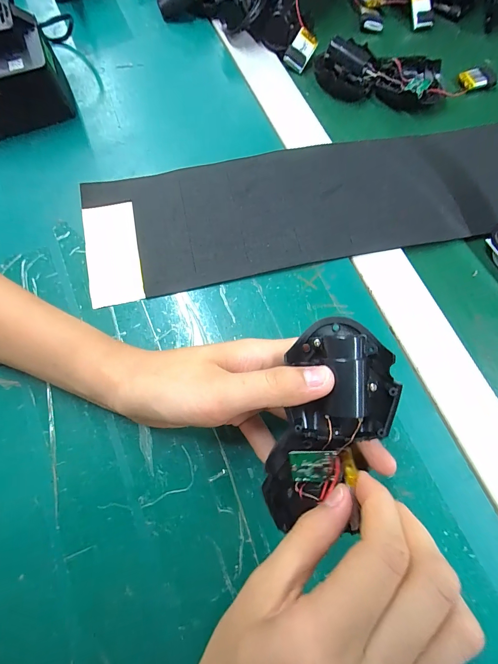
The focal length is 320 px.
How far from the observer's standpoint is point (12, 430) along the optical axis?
216 mm

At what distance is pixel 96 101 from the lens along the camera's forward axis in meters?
0.30

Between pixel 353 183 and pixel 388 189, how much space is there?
2.8 cm

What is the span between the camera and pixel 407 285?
0.783 ft

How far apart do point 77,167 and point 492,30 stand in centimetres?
43.8

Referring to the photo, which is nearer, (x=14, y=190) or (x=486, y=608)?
(x=486, y=608)

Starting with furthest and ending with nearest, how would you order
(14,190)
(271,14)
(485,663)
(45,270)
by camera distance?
(271,14) > (14,190) > (45,270) > (485,663)

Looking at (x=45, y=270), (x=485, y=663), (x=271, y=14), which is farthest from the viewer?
(x=271, y=14)

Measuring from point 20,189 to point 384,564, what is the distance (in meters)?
0.35

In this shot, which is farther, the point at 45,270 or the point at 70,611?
the point at 45,270

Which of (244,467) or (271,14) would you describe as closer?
(244,467)

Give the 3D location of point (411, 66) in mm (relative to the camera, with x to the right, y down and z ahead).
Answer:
(153, -249, 301)

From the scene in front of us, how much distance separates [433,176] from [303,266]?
139 mm

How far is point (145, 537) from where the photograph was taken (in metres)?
0.19

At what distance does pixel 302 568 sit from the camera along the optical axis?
134 millimetres

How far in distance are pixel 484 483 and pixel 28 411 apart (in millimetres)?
300

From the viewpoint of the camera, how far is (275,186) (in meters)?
0.26

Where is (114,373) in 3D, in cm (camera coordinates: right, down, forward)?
(-6.9, 2.1, 16.4)

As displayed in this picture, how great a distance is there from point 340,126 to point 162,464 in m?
0.33

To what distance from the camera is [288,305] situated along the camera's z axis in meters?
0.24

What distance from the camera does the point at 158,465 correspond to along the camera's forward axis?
206 millimetres

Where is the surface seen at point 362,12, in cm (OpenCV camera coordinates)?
(11.5, -32.3, 32.4)

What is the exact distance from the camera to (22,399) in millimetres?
220
